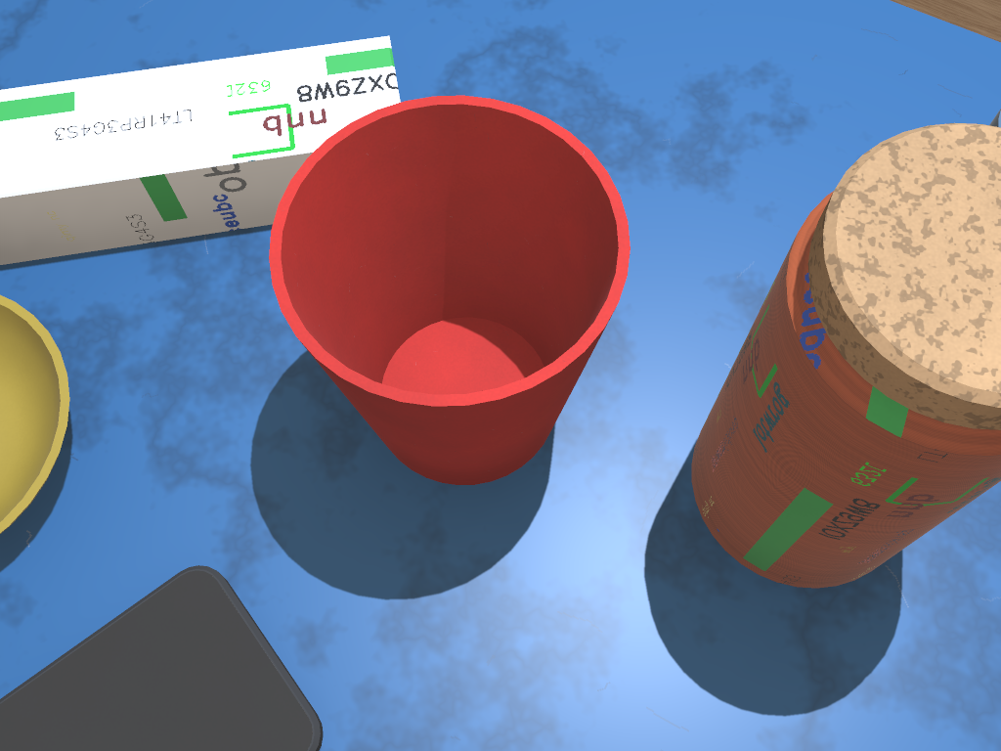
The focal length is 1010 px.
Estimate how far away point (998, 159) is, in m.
0.208
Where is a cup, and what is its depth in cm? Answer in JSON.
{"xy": [452, 276], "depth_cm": 33.9}
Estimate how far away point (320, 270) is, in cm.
28.5
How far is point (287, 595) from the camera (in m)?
0.324
